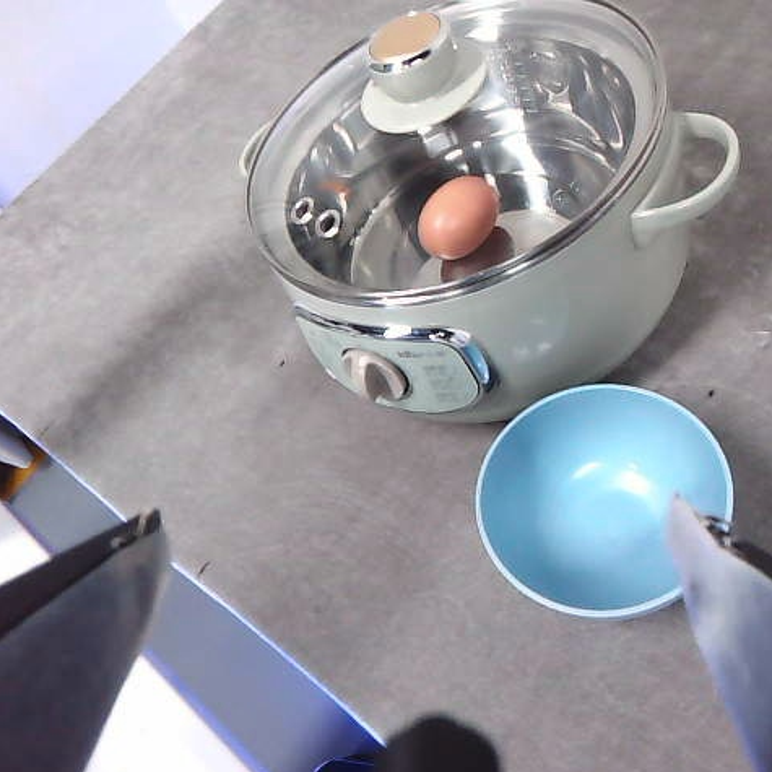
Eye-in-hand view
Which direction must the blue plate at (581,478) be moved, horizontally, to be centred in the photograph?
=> left
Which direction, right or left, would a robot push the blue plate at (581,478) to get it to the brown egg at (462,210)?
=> left
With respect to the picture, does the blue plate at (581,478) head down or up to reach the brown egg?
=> up
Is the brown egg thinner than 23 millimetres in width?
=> no
